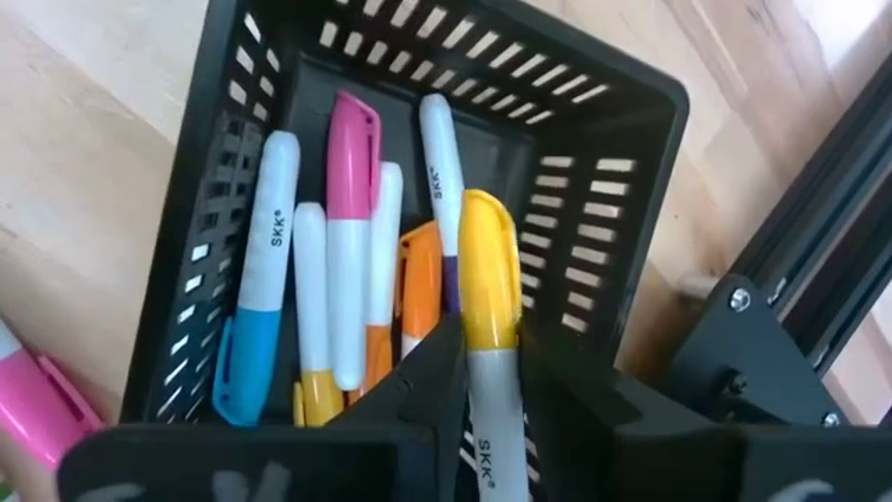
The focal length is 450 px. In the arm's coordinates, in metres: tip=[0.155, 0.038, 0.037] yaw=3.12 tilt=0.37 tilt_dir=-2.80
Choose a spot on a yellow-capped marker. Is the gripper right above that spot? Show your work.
Yellow-capped marker: at (488, 244)
Where the gripper would land: (440, 283)
Error right in the image ≈ -0.003 m
Error up in the image ≈ 0.022 m
Image right, in the arm's axes = (cos(yaw), sin(yaw)) = (cos(3.12), sin(3.12)) = (-1.000, 0.022)
Image up, in the arm's axes = (-sin(yaw), cos(yaw)) = (-0.022, -1.000)
Move = error right * image right + error up * image up = -0.003 * (-1.000, 0.022) + 0.022 * (-0.022, -1.000) = (0.003, -0.022) m
New position = tip + move = (0.155, 0.038) + (0.003, -0.022) = (0.158, 0.016) m
Distance to move = sqrt(0.003^2 + (-0.022)^2) = 0.022 m
Lined up (within 0.02 m)? 0.022 >= 0.02, so no
